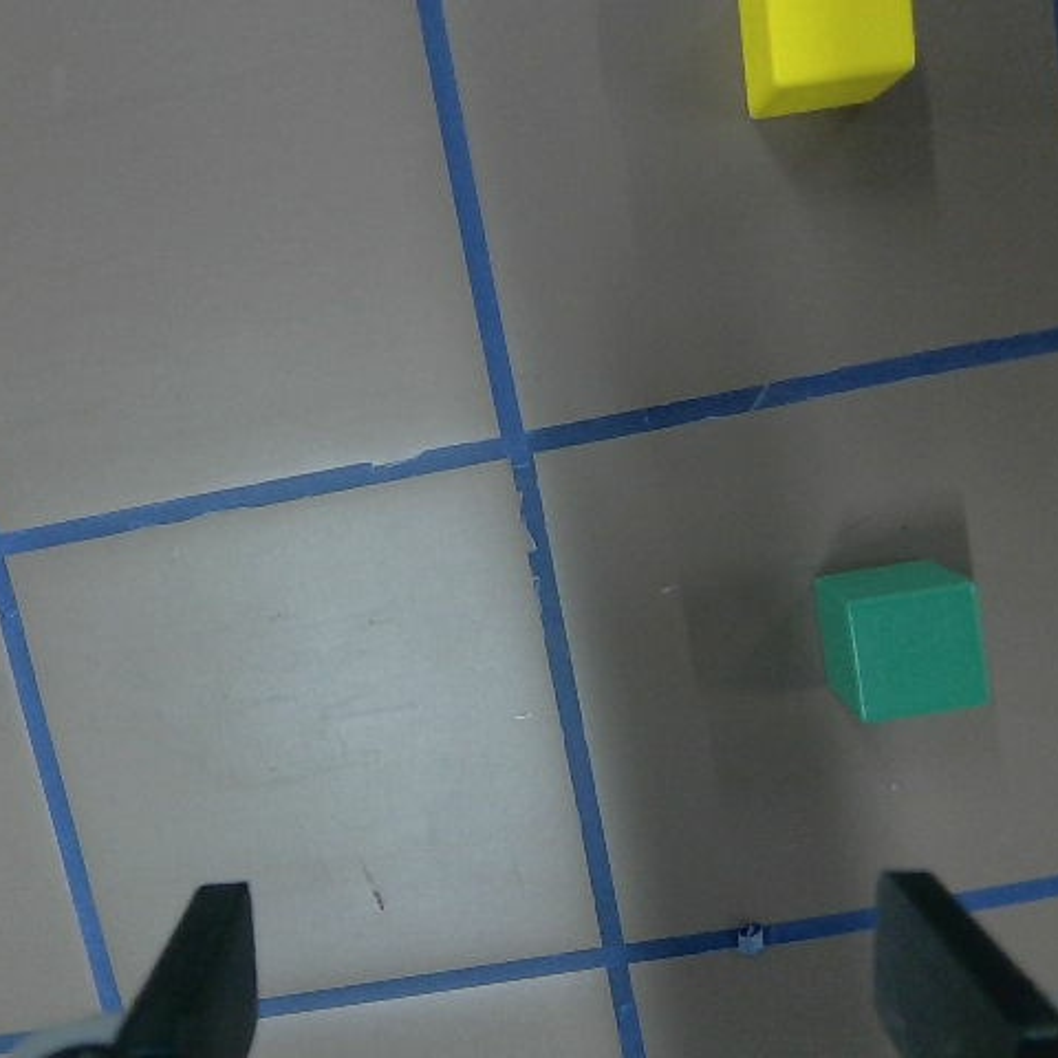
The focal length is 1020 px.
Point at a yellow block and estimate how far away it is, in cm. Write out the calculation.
Location: (816, 54)
Opposite edges: (745, 59), (912, 48)
Size in the image = sqrt((912 - 745)**2 + (59 - 48)**2) = 167 px
Actual size ~ 5.9 cm
Depth = focal length * actual size / size in the image = 1020 * 5.9 / 167 = 36.0 cm
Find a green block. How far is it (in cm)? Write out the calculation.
Location: (900, 627)
Opposite edges: (825, 652), (979, 628)
Size in the image = sqrt((979 - 825)**2 + (652 - 628)**2) = 156 px
Actual size ~ 6.0 cm
Depth = focal length * actual size / size in the image = 1020 * 6.0 / 156 = 39.2 cm
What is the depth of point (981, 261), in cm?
41.1
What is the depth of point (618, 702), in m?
0.45
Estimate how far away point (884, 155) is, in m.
0.41
